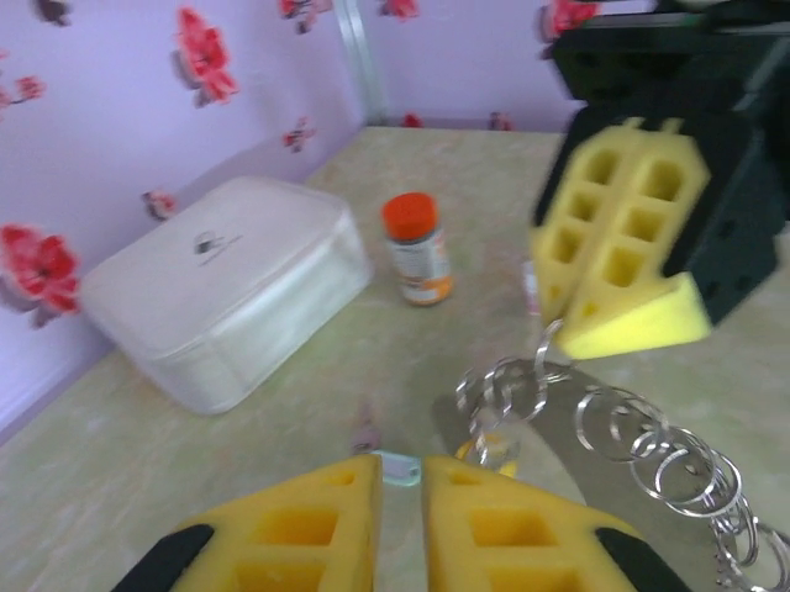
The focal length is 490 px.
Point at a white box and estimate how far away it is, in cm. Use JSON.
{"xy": [220, 292], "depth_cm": 45.3}
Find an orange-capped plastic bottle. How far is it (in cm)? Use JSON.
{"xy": [415, 234], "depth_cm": 44.7}
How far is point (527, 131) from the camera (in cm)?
79.9
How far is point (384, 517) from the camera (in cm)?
35.7
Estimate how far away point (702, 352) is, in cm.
39.2
